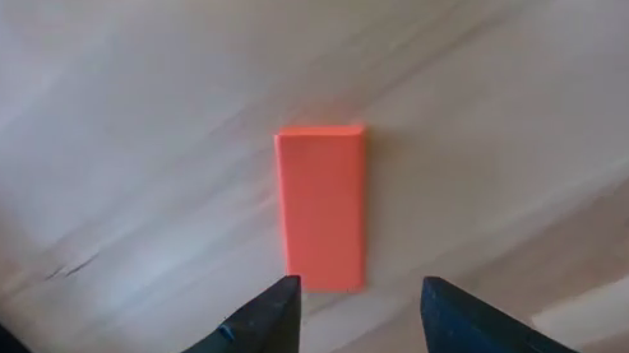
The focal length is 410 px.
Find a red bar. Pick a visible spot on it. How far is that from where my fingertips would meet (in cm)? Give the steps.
Where the fingertips would meet: at (369, 297), depth ~ 11.0 cm
Red bar: at (322, 205), depth ~ 14.8 cm
Ahead = object depth - fingertip depth = 14.8 - 11.0 = 3.8 cm
Right of the fingertips ~ -1.3 cm
Down from the fingertips ~ -2.6 cm
Distance = sqrt(ahead**2 + right**2 + down**2) = sqrt(3.8**2 + (-1.3)**2 + (-2.6)**2) = 4.8 cm
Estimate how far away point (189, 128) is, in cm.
15.2
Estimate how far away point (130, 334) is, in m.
0.195
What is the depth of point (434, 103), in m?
0.141
